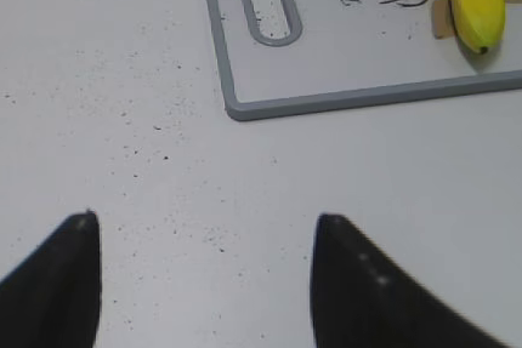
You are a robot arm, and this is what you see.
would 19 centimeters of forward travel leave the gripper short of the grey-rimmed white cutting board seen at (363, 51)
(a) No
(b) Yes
(b) Yes
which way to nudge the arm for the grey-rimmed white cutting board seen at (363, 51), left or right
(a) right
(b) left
(a) right
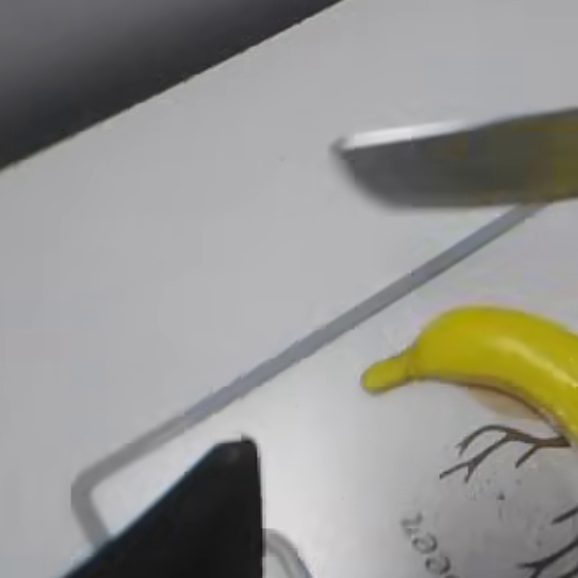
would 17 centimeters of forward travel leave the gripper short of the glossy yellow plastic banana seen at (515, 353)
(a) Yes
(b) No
(a) Yes
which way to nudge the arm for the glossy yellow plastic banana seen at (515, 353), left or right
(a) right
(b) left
(a) right
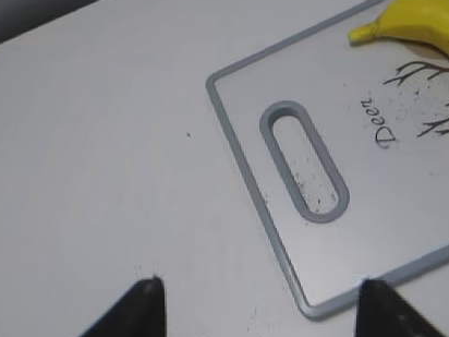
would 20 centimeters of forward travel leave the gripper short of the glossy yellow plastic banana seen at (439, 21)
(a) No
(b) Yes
(b) Yes
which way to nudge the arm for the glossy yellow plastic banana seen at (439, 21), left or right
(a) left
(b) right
(b) right
